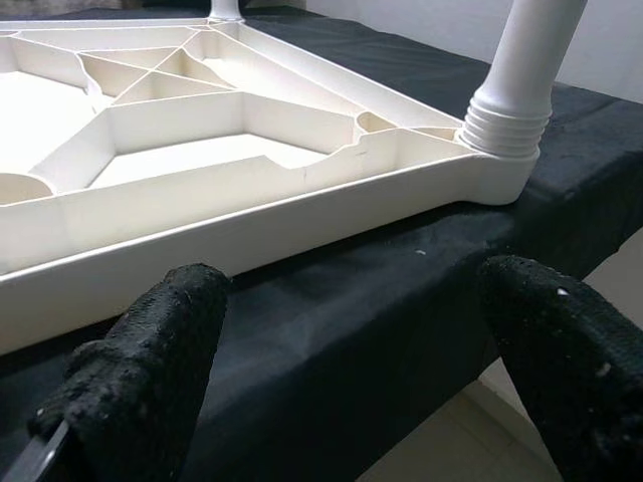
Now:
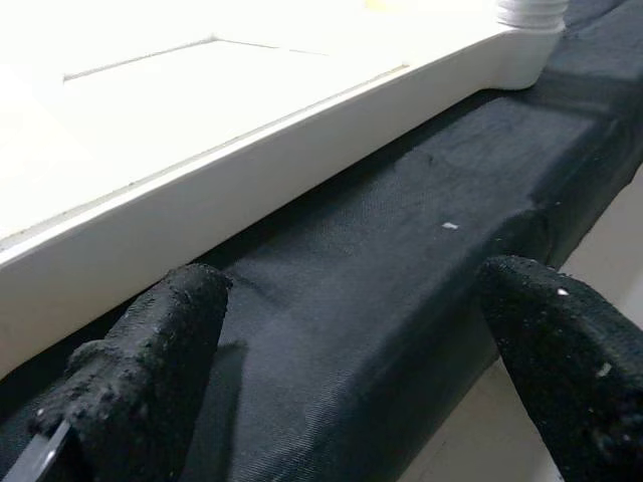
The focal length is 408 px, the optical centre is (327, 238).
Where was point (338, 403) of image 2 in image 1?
[326, 339]
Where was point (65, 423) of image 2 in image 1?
on the gripper
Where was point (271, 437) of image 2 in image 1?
[283, 351]
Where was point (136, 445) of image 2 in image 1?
on the gripper
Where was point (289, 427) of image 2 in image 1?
[295, 348]
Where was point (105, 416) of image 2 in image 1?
on the gripper
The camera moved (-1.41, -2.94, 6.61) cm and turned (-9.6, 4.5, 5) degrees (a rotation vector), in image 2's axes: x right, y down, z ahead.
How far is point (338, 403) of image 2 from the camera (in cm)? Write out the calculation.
Same point in image 1: (326, 339)
Lens distortion: small
Without the rotation = (326, 339) rotated by (9.6, -4.5, -5) degrees = (300, 270)
Disparity in y = 270 - 403 = -133 px
Pixels from centre = 270 - 238 = 32 px
Depth = (focal length * move down - pixels from centre * move ahead) / disparity = (408 * (-2.94) - 32 * 6.61) / (-133) = (-1199.52 - 211.52) / (-133) = -1411.04 / (-133) = 10.6 cm
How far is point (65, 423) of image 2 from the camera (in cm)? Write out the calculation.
Same point in image 1: it moves with the camera, so can't triangulate
Depth by eye: about 5.0 cm
